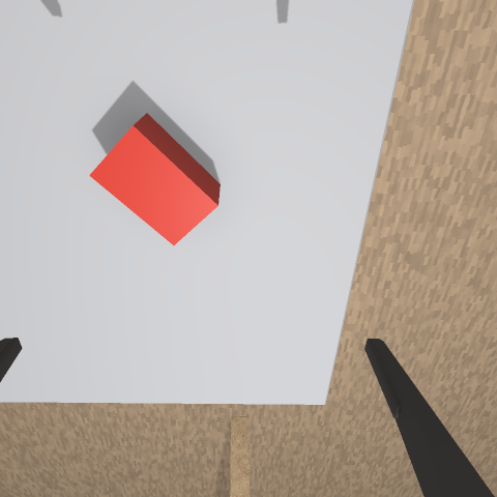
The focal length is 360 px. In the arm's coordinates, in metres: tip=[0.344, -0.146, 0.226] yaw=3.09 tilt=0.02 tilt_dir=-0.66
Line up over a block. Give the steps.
Block: at (158, 180)
Going straight down, the gripper lands at: (217, 167)
Error right in the picture ≈ -0.035 m
Error up in the picture ≈ 0.004 m
Picture right, in the arm's axes = (cos(yaw), sin(yaw)) = (cos(3.09), sin(3.09)) = (-0.999, 0.052)
Picture up, in the arm's axes = (-sin(yaw), cos(yaw)) = (-0.052, -0.999)
Move = error right × picture right + error up × picture up = -0.035 × (-0.999, 0.052) + 0.004 × (-0.052, -0.999) = (0.035, -0.006) m
New position = tip + move = (0.344, -0.146) + (0.035, -0.006) = (0.379, -0.152) m
Length of the move = √(0.035² + (-0.006)²) = 0.036 m
Already lined up (within 0.02 m)? 0.036 ≥ 0.02, so no
